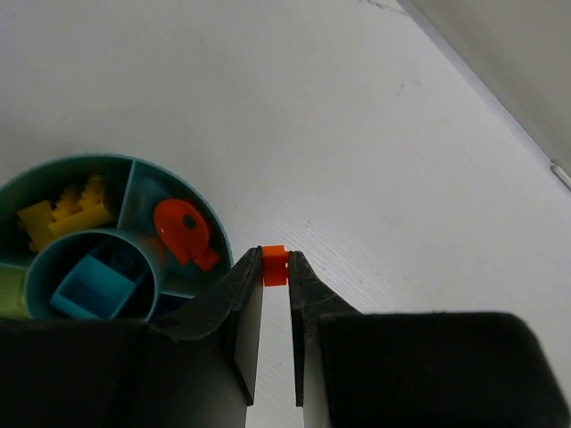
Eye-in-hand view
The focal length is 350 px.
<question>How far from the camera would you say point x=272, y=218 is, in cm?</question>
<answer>approx. 32.0 centimeters</answer>
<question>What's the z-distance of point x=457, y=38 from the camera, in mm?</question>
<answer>approx. 372 millimeters</answer>
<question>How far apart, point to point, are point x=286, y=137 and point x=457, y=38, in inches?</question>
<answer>approx. 8.8 inches</answer>
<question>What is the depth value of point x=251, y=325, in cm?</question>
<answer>approx. 10.9 centimeters</answer>
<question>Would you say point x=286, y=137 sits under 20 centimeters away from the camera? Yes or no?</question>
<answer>no</answer>
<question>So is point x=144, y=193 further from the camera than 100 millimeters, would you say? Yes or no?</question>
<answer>yes</answer>
